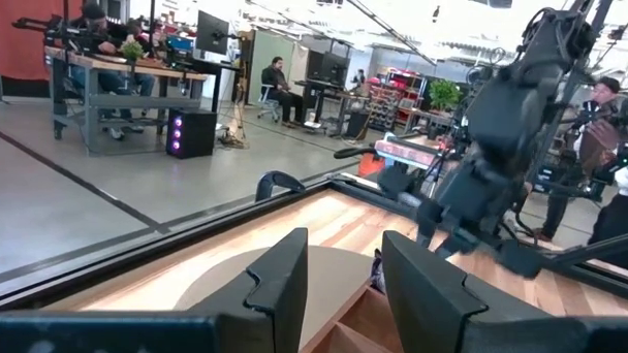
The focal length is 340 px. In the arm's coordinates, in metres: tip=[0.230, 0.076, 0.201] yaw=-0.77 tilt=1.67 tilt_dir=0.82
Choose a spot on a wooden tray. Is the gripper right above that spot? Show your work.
Wooden tray: pixel (354, 345)
Going straight down, the gripper lands: below the image
Gap right in the image ≈ 0.055 m
Gap up in the image ≈ 0.150 m
Image right, in the arm's axes = (cos(yaw), sin(yaw)) = (cos(-0.77), sin(-0.77)) = (0.718, -0.696)
Image up, in the arm's axes = (-sin(yaw), cos(yaw)) = (0.696, 0.718)
Move = gap right · image right + gap up · image up = 0.055 · (0.718, -0.696) + 0.150 · (0.696, 0.718) = (0.144, 0.069) m
Goal = tip + move = (0.230, 0.076) + (0.144, 0.069) = (0.374, 0.145) m
Length of the move = √(0.144² + 0.069²) = 0.160 m
Lined up (within 0.02 m)? 0.160 ≥ 0.02, so no
